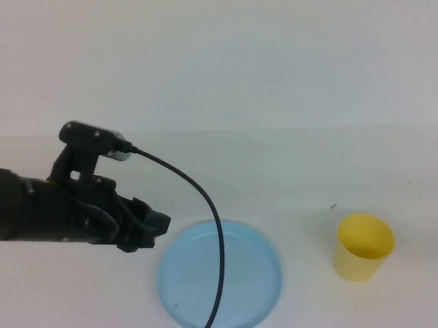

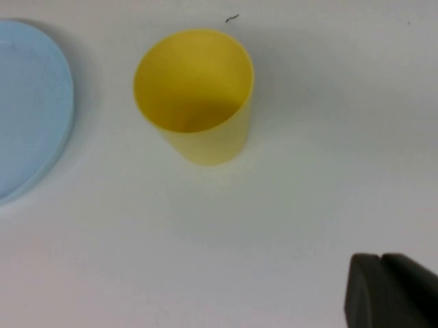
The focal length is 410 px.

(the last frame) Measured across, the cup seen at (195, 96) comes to 8 centimetres.
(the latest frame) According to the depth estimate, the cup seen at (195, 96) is 33 centimetres from the camera.
